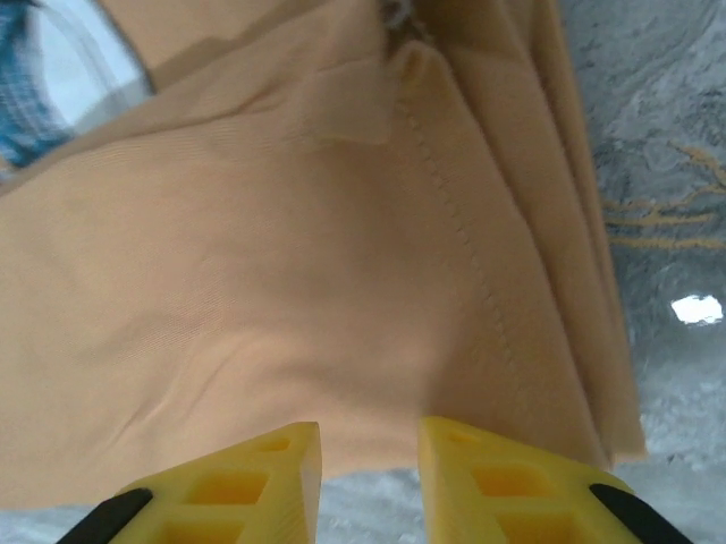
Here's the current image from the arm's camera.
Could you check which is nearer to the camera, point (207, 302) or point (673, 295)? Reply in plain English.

Looks like point (673, 295).

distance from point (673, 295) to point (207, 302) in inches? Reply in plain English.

It comes to 4.1 inches.

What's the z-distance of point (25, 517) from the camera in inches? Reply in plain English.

About 8.3 inches.

